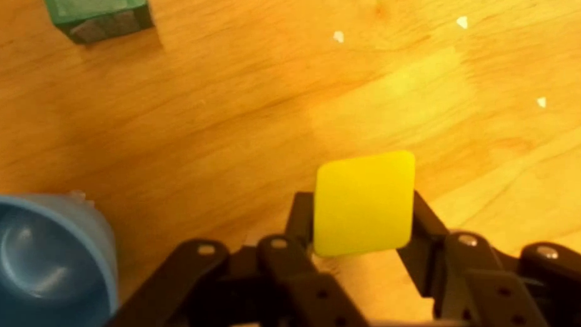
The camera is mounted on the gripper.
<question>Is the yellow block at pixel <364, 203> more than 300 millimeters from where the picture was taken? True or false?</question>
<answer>false</answer>
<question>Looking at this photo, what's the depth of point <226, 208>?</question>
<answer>approximately 242 millimeters</answer>
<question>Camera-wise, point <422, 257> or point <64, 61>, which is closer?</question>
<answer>point <422, 257></answer>
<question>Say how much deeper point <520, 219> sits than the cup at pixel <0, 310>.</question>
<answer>approximately 87 millimeters</answer>
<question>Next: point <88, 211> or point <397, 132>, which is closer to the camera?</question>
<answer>point <88, 211></answer>
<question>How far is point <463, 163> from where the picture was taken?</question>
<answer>approximately 272 millimeters</answer>
